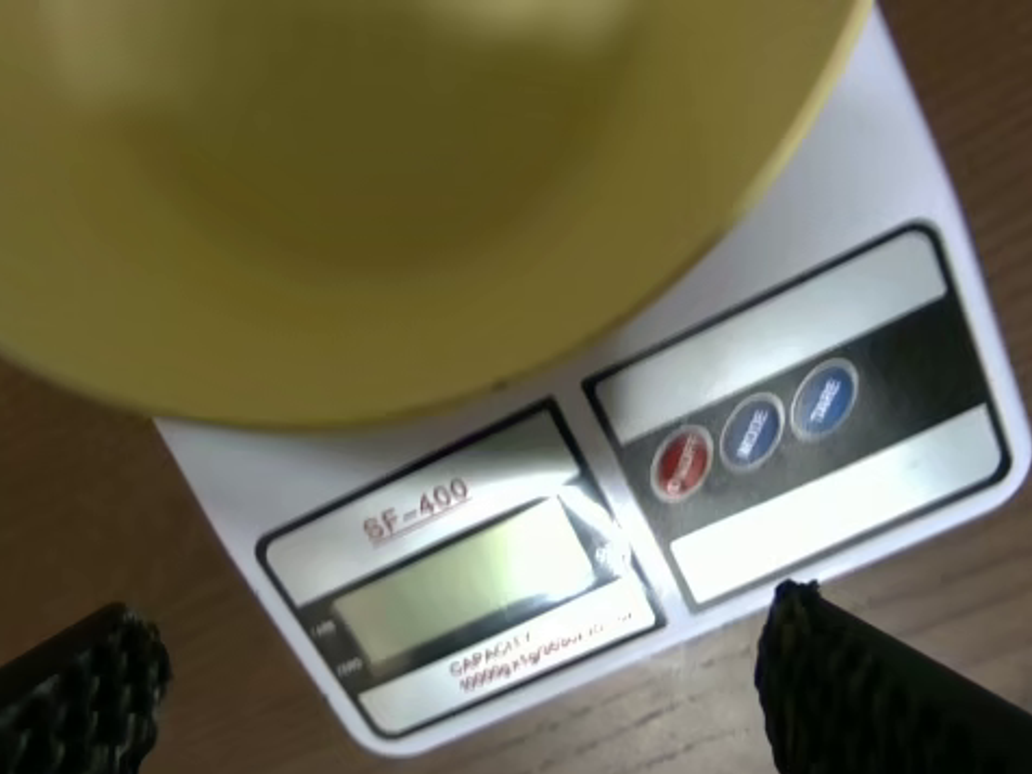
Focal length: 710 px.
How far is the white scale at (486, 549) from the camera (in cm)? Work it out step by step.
Physical span ≈ 15.1 cm
Edge pixels: (282, 631), (969, 241)
Apparent span = √((969 − 282)² + (631 − 241)²) = 790 px
Depth = focal length × physical span ÷ apparent span = 710 × 15.1 ÷ 790 = 13.6 cm
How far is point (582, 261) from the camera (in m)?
0.085
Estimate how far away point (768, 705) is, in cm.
9.5
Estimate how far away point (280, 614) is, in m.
0.147
